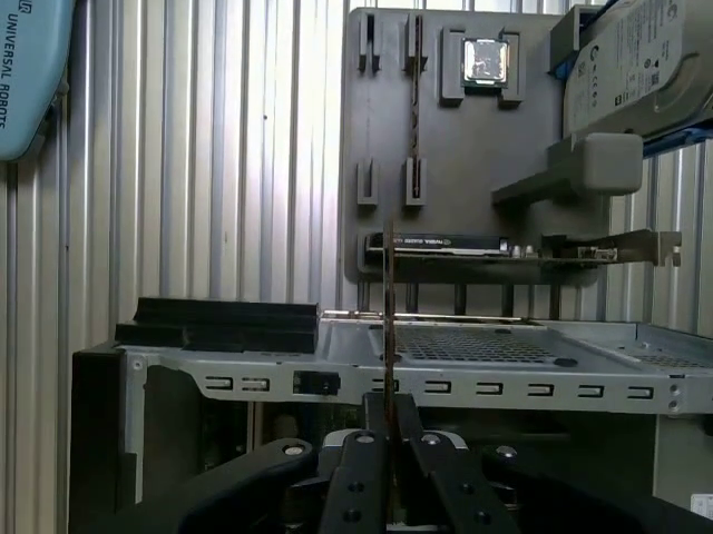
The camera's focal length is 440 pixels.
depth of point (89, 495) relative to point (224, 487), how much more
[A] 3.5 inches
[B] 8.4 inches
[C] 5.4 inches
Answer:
A
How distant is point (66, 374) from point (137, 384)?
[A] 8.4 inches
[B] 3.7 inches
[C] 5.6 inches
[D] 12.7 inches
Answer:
A
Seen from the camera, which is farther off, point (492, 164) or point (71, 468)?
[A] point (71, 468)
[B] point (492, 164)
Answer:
B
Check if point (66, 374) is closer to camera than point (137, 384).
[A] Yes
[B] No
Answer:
B
